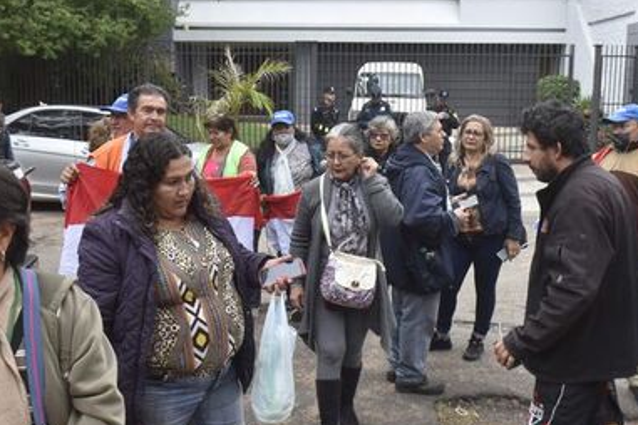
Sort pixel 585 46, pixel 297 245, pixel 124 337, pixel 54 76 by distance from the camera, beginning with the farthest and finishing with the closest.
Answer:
pixel 585 46
pixel 54 76
pixel 297 245
pixel 124 337

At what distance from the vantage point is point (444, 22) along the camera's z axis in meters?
21.7

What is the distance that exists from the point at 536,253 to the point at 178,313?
4.77 ft

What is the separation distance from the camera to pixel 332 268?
3.76 metres

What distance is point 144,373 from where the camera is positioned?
100 inches

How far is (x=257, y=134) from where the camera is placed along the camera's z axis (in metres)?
16.3

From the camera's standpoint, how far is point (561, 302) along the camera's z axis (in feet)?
8.96

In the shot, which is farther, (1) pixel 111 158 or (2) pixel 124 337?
(1) pixel 111 158

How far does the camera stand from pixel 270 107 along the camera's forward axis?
12774mm

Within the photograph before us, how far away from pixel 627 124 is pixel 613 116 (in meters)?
0.13

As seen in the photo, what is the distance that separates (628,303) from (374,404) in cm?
210

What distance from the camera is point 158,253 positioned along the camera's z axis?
8.46 feet

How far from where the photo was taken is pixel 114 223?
2.56 meters

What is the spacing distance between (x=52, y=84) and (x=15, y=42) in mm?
2540

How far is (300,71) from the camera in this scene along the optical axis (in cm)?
2202

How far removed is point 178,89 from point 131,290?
46.6ft

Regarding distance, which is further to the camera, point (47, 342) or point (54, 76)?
point (54, 76)

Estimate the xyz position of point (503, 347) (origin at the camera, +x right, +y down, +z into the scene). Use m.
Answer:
(0.73, 0.53, 2.93)

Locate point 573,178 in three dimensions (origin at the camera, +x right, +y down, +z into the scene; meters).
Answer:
(0.99, -0.14, 2.86)

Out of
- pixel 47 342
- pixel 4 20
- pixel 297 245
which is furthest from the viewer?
pixel 4 20

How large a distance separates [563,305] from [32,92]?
50.8 feet

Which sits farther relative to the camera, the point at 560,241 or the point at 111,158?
the point at 111,158

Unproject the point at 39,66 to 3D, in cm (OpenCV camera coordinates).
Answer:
(-616, -322, 1580)
